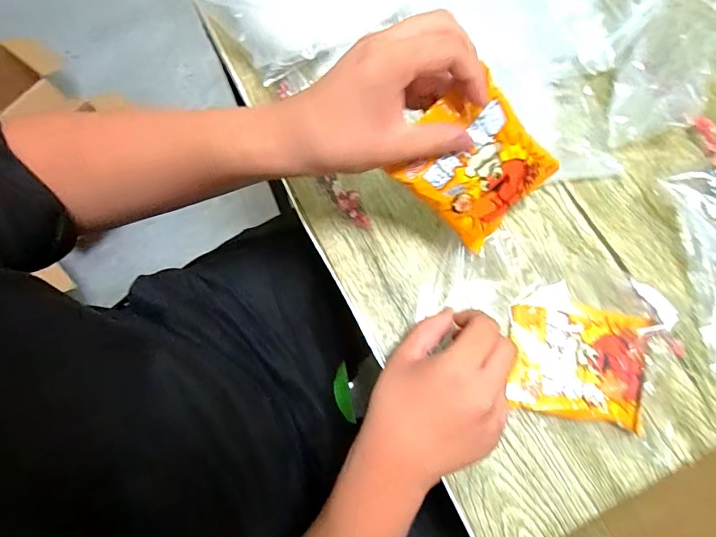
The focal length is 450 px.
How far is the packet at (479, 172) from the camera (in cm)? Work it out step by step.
Opposite edges: (489, 71), (389, 174)
Real size ≈ 10.5 cm
Size in pixels = √((489 − 389)² + (174 − 71)²) = 144 px
Depth = focal length × real size / size in pixels = 450 × 10.5 / 144 = 32.8 cm
